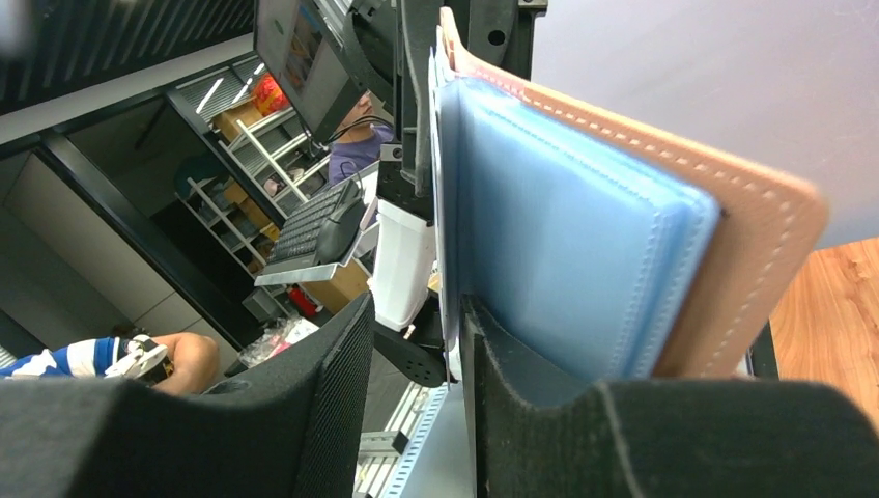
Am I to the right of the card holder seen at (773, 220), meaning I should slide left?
No

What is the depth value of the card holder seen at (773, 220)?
Depth: 6.0cm.

